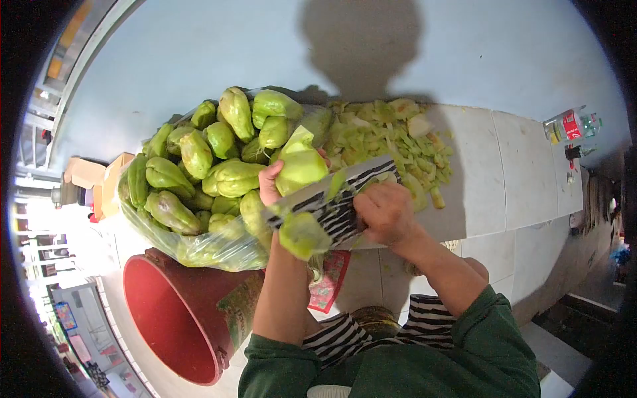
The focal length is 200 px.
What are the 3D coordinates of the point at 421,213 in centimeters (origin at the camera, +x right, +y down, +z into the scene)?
(24.9, 4.3, 49.3)

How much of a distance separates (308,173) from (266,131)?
223 millimetres

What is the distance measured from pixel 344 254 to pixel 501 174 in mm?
665

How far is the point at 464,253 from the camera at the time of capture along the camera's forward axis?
0.759 m

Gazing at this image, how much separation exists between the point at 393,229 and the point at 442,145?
367mm

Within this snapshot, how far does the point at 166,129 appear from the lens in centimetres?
37.7

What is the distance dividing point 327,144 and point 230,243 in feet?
1.044

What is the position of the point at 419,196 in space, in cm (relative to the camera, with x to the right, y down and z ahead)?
(23.4, -0.2, 48.0)

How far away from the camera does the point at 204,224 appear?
16.06 inches

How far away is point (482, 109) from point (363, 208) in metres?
0.590

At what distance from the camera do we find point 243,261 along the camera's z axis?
40.9 cm

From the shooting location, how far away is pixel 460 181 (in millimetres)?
474

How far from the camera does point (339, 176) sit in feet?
0.860

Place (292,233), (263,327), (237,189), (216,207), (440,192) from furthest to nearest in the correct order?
(440,192)
(216,207)
(237,189)
(263,327)
(292,233)

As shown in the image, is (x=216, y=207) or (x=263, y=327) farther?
(x=216, y=207)

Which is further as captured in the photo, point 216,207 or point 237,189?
point 216,207

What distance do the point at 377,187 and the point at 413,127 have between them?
30.3 centimetres

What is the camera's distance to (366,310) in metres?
0.744

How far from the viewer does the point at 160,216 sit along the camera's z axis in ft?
1.038

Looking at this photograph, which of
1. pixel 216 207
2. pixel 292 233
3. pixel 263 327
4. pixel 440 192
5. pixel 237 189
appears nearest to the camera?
pixel 292 233

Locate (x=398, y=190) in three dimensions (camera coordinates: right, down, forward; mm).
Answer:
(99, -9, 269)

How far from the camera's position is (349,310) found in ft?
2.628

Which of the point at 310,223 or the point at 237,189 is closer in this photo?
the point at 310,223
